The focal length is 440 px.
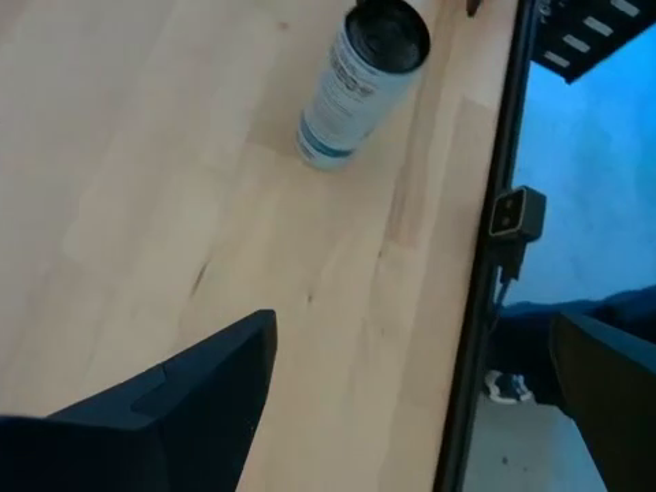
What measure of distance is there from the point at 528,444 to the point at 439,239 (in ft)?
3.663

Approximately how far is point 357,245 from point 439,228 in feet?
0.285

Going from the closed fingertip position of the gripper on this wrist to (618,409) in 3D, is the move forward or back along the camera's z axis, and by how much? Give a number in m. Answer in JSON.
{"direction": "back", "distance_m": 0.033}

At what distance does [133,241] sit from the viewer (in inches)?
13.78

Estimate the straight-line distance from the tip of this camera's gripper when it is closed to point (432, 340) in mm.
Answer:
305

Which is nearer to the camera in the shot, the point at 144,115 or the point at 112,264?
the point at 112,264

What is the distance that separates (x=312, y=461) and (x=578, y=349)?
1.010 feet

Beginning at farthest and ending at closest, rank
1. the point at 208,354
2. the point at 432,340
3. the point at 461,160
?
the point at 461,160 > the point at 432,340 > the point at 208,354

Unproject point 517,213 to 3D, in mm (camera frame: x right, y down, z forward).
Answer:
(173, -29, 390)

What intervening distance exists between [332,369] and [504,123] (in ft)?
1.044

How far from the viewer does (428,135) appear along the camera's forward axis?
0.441 meters

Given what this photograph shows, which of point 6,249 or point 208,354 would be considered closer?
point 208,354

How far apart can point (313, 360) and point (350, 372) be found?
3.4 cm

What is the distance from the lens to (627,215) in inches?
62.29

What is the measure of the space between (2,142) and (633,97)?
211.8cm

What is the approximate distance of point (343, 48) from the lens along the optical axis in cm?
26.4

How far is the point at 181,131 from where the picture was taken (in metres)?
0.377

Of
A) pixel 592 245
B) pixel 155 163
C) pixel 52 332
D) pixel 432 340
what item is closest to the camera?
pixel 52 332

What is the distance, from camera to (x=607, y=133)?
1.640 metres

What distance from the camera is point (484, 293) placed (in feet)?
1.361

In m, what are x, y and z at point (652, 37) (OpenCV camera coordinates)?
(1.447, -0.932, 1.842)

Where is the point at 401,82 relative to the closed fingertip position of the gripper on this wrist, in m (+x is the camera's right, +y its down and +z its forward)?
(0.025, -0.120, 0.160)

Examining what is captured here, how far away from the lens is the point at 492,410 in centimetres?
122.8

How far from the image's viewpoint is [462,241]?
1.397 feet

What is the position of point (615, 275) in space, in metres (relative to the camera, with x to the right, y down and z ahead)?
(1.041, 0.106, 1.505)

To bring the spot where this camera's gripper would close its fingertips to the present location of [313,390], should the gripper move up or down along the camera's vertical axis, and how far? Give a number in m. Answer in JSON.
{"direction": "down", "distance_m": 0.097}

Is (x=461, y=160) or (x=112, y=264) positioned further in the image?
(x=461, y=160)
